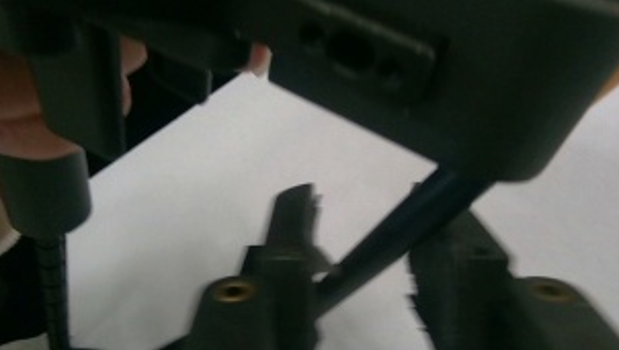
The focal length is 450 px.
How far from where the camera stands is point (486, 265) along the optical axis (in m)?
0.086

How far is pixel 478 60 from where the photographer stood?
4.2 centimetres

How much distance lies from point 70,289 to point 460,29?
325mm

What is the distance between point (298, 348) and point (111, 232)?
28.4 centimetres

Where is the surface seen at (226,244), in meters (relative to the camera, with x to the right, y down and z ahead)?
(-0.048, 0.041, 0.260)

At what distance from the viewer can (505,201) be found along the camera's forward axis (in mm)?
189

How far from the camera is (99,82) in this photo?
0.213 ft

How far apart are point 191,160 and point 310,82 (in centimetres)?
31.9

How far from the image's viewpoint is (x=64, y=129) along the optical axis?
0.073m

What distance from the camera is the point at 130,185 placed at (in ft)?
1.228

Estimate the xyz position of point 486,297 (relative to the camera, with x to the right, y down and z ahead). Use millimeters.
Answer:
(36, 25, 87)

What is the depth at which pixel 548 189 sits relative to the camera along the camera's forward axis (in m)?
0.184

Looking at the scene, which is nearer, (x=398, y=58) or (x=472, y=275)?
(x=398, y=58)

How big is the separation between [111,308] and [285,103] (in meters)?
0.192

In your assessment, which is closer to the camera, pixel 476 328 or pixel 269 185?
pixel 476 328

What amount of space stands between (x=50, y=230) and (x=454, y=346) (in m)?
0.110

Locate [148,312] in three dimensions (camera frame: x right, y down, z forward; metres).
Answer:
(-0.090, 0.077, 0.247)

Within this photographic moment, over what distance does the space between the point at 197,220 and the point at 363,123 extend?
256 mm

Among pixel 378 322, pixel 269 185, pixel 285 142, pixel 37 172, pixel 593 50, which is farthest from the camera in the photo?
pixel 285 142

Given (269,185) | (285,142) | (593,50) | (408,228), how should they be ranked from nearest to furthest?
(593,50)
(408,228)
(269,185)
(285,142)

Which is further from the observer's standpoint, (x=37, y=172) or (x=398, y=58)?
(x=37, y=172)

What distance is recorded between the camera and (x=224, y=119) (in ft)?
1.266

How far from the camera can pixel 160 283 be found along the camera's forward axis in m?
0.261
